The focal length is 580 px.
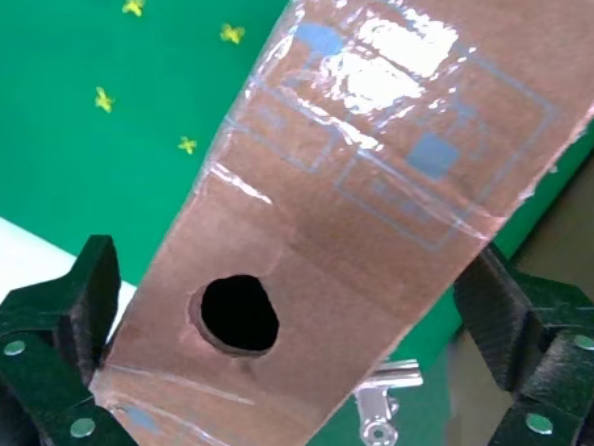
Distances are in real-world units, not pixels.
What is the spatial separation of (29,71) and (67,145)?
0.185 ft

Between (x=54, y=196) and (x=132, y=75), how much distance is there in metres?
0.122

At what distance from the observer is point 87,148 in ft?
1.319

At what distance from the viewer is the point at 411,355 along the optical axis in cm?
43.3

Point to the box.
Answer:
(426, 125)

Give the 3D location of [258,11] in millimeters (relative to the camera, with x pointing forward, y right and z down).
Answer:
(338, -24, -125)

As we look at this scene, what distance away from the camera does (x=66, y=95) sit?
0.387 metres

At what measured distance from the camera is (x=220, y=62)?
14.04 inches

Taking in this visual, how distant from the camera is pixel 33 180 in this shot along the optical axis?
0.424m

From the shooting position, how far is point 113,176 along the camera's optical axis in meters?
0.408

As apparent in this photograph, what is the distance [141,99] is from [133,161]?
4.6 cm

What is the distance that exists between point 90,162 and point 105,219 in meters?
0.046

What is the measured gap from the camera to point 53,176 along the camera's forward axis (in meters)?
0.418

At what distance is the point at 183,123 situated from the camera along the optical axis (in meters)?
0.380

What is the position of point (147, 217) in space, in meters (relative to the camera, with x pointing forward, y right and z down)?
(0.418, -0.111, -0.004)
